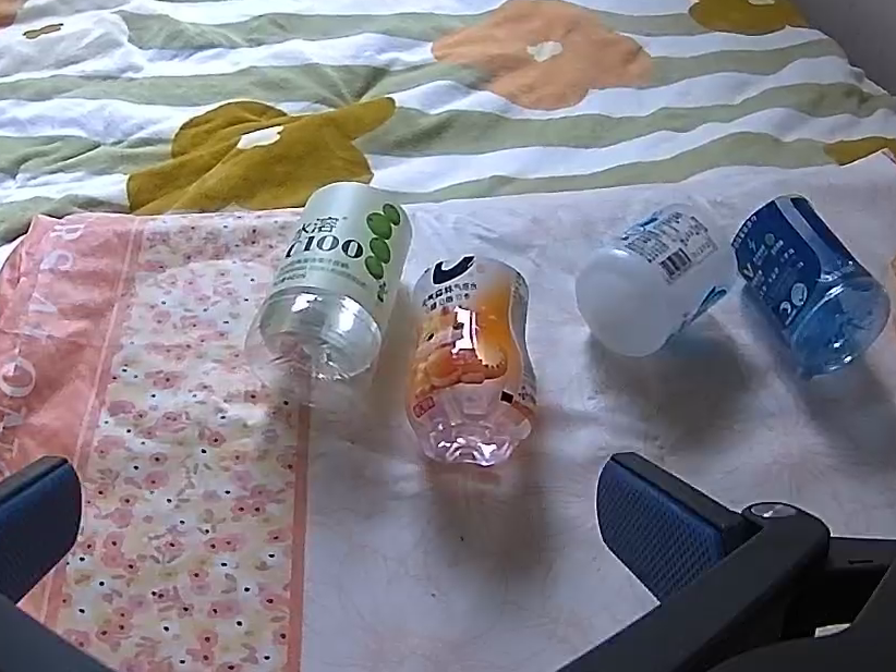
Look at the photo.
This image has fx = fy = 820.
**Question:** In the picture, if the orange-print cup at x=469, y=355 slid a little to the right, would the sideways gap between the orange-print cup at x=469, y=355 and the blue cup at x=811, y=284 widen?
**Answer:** no

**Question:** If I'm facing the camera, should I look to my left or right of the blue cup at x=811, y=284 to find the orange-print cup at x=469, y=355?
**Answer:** right

